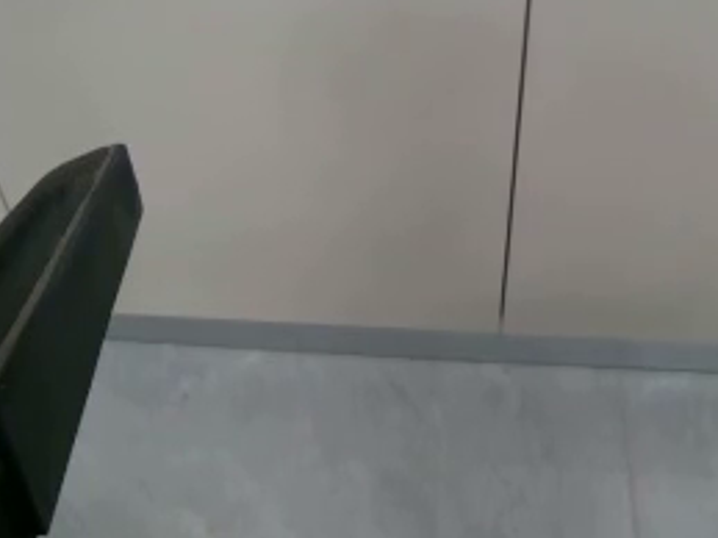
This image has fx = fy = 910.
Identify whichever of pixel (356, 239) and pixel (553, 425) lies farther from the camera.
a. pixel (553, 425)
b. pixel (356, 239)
a
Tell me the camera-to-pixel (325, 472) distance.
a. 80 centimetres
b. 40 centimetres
a
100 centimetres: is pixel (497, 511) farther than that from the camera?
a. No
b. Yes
a
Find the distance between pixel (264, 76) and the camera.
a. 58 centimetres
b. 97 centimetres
a
